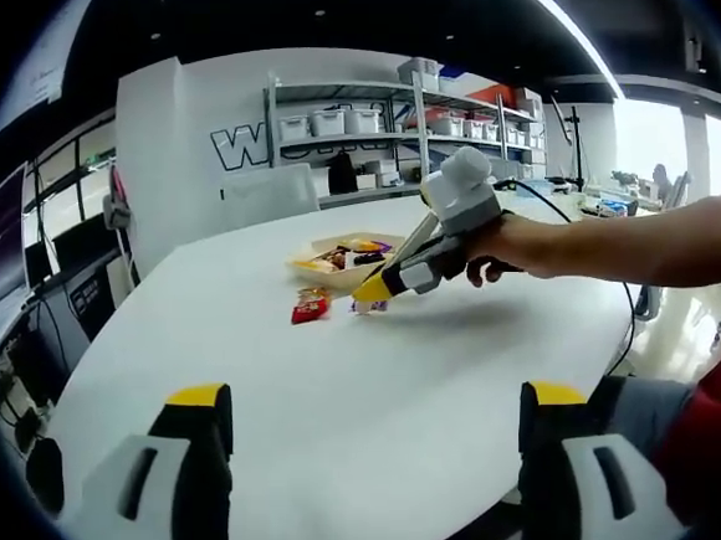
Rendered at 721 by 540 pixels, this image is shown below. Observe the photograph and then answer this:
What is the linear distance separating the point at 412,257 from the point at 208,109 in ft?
9.449

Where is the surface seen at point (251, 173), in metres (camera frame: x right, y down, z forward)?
(-0.520, -0.457, 1.115)

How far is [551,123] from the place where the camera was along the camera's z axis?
355.0cm

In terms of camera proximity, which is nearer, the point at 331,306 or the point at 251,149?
the point at 331,306

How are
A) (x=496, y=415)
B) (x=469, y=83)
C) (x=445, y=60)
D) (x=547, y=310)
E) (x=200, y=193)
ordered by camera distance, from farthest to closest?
(x=469, y=83) > (x=445, y=60) > (x=200, y=193) > (x=547, y=310) > (x=496, y=415)

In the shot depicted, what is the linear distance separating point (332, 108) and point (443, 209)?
114.42 inches

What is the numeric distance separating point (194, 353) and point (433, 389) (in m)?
0.268

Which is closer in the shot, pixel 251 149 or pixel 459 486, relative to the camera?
pixel 459 486

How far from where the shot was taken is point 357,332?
0.280 meters

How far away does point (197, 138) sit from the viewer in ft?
6.666

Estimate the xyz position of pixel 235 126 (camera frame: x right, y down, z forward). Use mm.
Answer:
(-1312, -1484, 2207)

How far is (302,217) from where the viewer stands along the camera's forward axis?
3.457ft

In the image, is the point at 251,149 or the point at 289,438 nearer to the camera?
the point at 289,438

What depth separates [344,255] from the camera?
17.60 inches

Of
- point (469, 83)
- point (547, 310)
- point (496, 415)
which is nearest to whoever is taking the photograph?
point (496, 415)

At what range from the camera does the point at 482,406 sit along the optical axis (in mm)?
162

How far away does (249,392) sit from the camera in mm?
203

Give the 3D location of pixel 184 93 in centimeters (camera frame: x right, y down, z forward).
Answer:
(-183.8, -180.0, 177.7)

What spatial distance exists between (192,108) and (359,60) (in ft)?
6.645

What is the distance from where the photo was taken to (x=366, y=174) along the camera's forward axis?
2766mm

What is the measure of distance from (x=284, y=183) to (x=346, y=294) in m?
0.988

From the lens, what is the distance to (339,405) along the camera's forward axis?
18.6 cm

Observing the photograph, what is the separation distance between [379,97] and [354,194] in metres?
1.352
